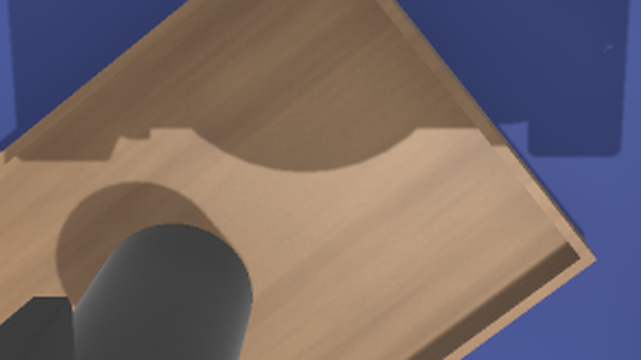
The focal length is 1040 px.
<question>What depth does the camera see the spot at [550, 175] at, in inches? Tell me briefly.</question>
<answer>The spot at [550, 175] sits 9.5 inches from the camera.</answer>
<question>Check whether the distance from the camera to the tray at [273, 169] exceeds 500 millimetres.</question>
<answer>no</answer>
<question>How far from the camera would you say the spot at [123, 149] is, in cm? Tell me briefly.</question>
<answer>Looking through the camera, the spot at [123, 149] is about 24.0 centimetres away.</answer>
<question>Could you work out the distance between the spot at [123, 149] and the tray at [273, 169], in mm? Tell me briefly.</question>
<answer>distance from the spot at [123, 149] to the tray at [273, 169] is roughly 34 millimetres</answer>
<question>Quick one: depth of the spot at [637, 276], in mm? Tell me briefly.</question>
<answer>The depth of the spot at [637, 276] is 247 millimetres.</answer>
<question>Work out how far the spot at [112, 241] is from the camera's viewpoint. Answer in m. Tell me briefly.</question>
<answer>The distance from the camera to the spot at [112, 241] is 0.246 metres.</answer>
